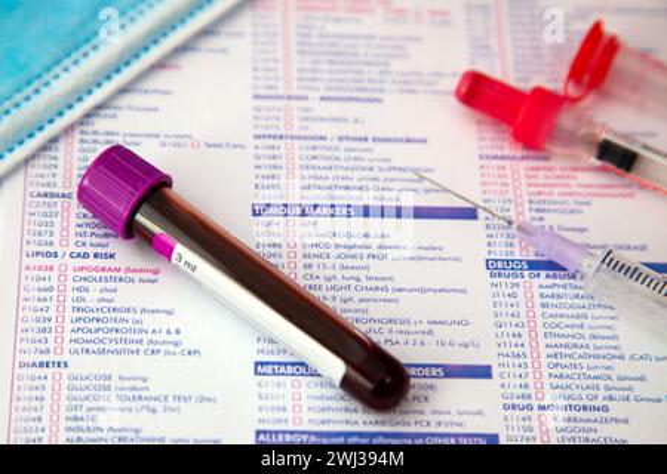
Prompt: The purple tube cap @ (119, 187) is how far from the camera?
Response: 26.8 cm

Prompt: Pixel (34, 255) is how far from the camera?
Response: 27.5 cm

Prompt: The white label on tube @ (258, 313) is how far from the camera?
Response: 26.0 cm

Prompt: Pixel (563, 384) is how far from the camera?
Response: 27.2 cm

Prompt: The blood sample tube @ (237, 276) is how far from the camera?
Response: 26.2 cm

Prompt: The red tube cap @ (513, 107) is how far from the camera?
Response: 29.6 cm

